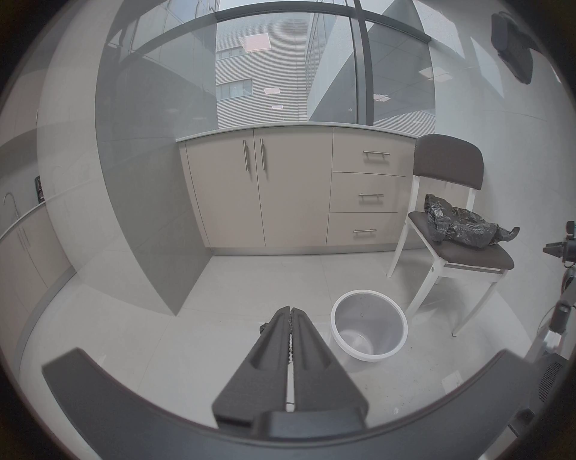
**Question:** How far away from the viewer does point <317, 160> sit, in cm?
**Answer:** around 71.2 cm

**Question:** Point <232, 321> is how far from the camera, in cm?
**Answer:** around 62.5 cm

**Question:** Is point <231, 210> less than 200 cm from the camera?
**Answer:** yes

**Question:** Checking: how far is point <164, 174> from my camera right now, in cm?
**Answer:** around 57.6 cm

